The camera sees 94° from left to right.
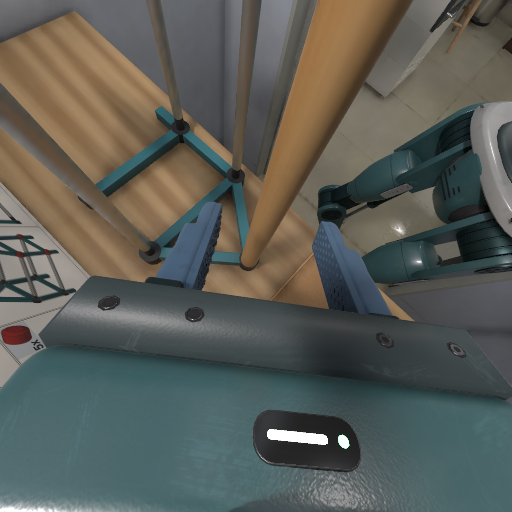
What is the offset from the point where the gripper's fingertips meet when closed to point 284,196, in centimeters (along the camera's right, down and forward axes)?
(1.2, -2.3, 1.8)

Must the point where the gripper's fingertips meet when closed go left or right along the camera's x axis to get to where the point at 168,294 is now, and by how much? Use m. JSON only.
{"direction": "left", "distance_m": 0.032}

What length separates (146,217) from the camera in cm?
41.4

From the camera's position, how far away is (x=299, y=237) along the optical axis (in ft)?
1.455

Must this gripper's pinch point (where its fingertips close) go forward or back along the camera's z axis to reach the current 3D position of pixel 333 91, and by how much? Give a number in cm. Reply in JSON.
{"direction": "back", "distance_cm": 5.9}

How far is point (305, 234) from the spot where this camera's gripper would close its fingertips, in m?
0.308

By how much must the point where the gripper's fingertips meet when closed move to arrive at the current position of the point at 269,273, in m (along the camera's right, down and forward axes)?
(0.015, 0.050, 0.266)

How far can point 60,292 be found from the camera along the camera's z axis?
12.45 inches

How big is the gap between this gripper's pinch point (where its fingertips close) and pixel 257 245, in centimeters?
13.0

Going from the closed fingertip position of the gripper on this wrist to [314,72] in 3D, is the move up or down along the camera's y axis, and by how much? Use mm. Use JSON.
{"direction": "up", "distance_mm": 50}

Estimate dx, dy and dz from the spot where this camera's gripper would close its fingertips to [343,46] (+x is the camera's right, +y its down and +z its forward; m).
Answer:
(0.020, -0.050, -0.073)

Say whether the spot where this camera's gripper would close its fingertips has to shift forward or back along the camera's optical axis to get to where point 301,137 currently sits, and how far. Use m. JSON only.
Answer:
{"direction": "back", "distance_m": 0.034}

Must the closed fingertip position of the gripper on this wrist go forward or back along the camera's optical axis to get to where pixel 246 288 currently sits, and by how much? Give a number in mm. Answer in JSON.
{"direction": "forward", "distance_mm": 254}

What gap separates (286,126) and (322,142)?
0.020 m

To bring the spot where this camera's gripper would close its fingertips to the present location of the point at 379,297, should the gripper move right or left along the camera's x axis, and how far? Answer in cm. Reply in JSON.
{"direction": "right", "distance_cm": 4.2}

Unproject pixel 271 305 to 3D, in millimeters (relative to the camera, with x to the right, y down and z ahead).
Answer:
(4, 14, 66)

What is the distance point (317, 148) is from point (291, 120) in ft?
0.066

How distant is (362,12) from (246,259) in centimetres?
30.0

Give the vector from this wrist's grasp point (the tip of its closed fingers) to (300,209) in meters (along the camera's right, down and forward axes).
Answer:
(0.252, -0.253, 1.240)

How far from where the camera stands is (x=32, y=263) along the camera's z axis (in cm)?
32.0
